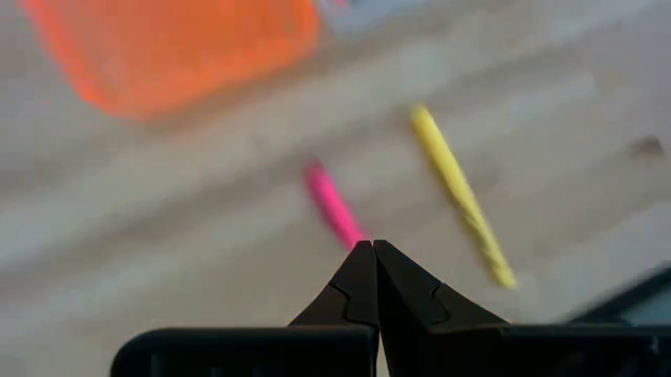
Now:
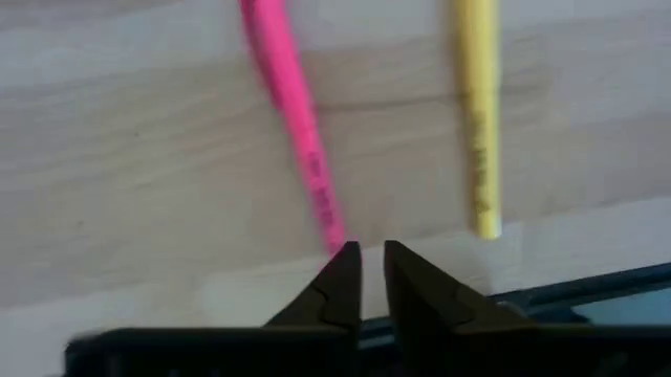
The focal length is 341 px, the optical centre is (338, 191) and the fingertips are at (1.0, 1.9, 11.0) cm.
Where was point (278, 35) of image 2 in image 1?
[333, 195]
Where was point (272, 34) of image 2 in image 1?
[330, 196]
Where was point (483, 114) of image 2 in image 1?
[466, 202]
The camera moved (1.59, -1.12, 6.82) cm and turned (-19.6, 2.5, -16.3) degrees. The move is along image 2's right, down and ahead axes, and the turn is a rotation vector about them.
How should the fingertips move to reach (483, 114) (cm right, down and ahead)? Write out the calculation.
Same point in image 1: (466, 202)
Lens distortion: small
Corrected for the turn = (466, 202) rotated by (19.6, -2.5, 16.3) degrees = (461, 119)
Shift in x = 461 - 483 = -22 px
Pixels from centre = 461 - 338 = 123 px
Depth = (focal length · move right - pixels from centre · move ahead) / shift = (341 · 1.59 - 123 · 6.82) / (-22) = (542.19 - 838.86) / (-22) = -296.67 / (-22) = 13.5 cm
Right of the camera = (x - centre x) · depth / focal length = (483 - 338) · 13.5 / 341 = 5.7 cm
Down from the camera = (y - centre y) · depth / focal length = (114 - 191) · 13.5 / 341 = -3.0 cm
From the fingertips = (right, down, depth) - fingertips = (5.7, -3.0, 13.5) - (1.0, 1.9, 11.0) = (4.7, -4.9, 2.5) cm
Between the fingers? no
